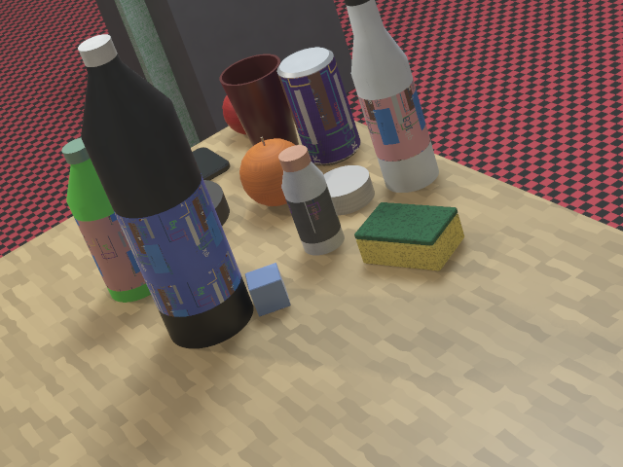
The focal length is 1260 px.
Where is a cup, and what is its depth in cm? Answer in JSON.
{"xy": [259, 98], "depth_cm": 144.8}
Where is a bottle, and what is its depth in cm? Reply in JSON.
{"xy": [310, 202], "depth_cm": 126.4}
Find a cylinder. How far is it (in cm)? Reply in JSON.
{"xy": [349, 188], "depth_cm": 134.4}
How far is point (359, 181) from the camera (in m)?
1.350
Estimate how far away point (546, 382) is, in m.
1.035
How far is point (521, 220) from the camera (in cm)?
124.2
